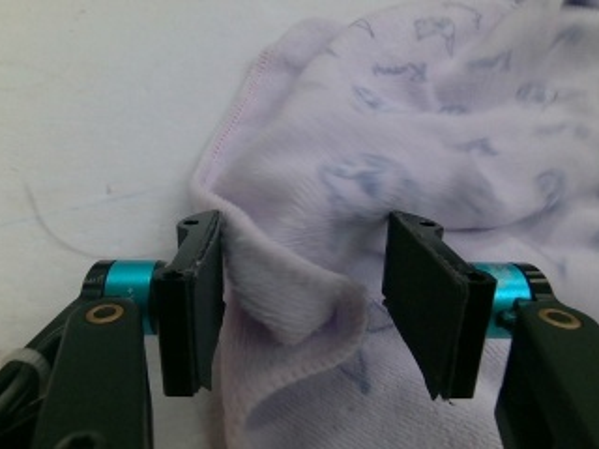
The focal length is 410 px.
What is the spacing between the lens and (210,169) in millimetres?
137

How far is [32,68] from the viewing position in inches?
5.96

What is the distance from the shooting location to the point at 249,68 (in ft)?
0.633

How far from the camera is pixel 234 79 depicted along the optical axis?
0.607ft

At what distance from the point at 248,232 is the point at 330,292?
24mm

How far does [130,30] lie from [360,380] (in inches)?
7.15

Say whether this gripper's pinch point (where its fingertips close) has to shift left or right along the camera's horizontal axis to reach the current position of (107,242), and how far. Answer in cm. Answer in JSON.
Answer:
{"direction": "left", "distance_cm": 5.8}

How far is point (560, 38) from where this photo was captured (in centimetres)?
21.1

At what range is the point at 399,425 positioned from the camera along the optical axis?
3.60 inches

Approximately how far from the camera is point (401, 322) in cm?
9.3

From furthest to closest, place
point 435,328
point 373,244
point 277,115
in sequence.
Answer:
1. point 277,115
2. point 373,244
3. point 435,328

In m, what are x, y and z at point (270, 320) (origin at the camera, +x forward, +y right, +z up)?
(0.093, -0.007, -0.022)

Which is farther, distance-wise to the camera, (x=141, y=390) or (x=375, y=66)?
(x=375, y=66)

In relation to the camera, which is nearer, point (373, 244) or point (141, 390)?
point (141, 390)

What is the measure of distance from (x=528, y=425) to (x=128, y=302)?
0.224 feet

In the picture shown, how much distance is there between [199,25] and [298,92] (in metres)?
0.089

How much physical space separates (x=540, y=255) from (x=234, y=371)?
109mm

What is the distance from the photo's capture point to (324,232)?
11.2cm

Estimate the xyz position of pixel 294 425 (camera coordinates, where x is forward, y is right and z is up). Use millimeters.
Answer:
(86, -1, -43)

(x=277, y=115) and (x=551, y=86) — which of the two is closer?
(x=277, y=115)

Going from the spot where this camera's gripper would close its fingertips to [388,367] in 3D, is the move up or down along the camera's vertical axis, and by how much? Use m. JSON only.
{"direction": "down", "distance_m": 0.026}

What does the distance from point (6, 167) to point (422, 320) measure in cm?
13.0

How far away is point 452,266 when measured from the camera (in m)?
0.078

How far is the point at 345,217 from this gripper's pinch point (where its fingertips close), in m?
0.016

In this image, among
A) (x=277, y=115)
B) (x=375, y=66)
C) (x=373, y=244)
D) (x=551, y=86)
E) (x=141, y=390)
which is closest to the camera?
(x=141, y=390)

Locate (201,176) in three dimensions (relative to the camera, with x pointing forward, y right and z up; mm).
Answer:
(134, -33, 16)

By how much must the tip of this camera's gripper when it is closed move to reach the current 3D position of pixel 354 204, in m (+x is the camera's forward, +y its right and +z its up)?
(0.002, 0.015, 0.013)
